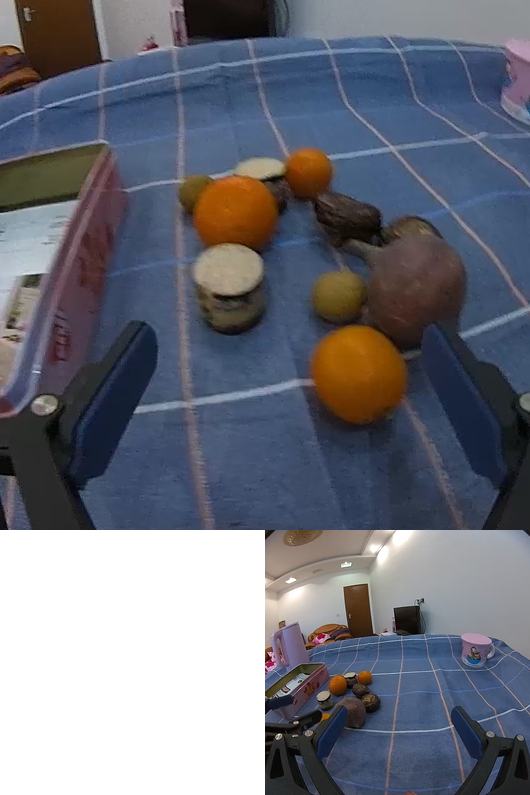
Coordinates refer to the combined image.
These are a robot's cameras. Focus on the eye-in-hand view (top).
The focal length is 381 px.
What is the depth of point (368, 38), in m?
0.432
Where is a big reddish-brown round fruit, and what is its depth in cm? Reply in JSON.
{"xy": [414, 289], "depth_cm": 14.0}
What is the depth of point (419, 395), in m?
0.143
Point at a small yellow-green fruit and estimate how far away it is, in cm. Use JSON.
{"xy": [338, 295], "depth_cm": 16.7}
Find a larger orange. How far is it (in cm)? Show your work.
Position in the image: (235, 212)
Edges: (194, 207), (278, 216)
Apparent span = √((278 - 194)² + (216 - 207)²) = 84 px
True span ≈ 4.6 cm
Depth = focal length · true span / apparent span = 381 · 4.6 / 84 = 20.9 cm
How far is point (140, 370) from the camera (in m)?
0.094
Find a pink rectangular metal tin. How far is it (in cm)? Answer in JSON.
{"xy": [84, 258], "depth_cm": 17.9}
